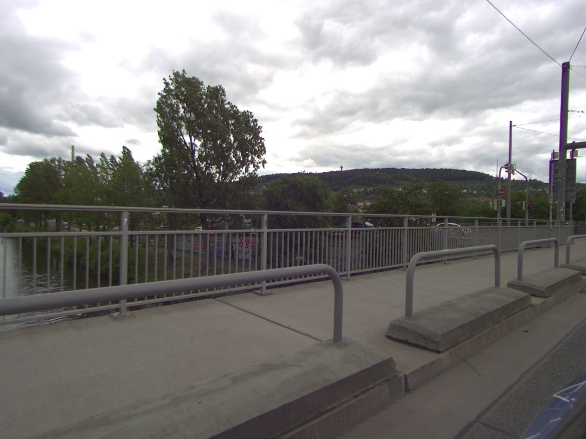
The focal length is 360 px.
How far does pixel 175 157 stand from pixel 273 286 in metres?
19.1

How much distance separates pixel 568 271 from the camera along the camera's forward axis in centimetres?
822

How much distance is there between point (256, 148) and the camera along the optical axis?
5155 cm

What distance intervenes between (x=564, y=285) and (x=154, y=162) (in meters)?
56.5

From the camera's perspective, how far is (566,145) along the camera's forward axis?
71.6 feet

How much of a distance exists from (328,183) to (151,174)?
1178 inches

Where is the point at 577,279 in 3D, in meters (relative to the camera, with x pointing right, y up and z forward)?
(6.10, -1.24, 8.21)

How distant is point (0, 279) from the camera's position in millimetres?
3465

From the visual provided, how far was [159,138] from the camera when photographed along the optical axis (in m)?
42.4

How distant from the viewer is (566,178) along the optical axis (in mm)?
21893

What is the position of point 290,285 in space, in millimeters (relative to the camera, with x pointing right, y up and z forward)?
(-319, -6575, 37719)

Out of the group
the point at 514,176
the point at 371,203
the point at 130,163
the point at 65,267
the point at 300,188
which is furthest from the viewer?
the point at 130,163

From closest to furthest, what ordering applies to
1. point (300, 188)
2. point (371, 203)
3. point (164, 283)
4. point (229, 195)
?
point (371, 203) < point (300, 188) < point (164, 283) < point (229, 195)

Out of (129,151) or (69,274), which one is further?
(129,151)

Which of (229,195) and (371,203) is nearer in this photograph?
(371,203)

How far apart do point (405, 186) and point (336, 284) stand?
42.7 feet

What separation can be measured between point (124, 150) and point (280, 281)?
52.4 meters

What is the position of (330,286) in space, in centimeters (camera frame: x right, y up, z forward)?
(374, -658, 3735)

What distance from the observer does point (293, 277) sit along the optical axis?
42.1 meters

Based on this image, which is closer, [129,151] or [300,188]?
[300,188]

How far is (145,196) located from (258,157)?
2282 cm

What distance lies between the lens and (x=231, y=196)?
2019 inches

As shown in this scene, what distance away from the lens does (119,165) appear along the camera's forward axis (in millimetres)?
70930
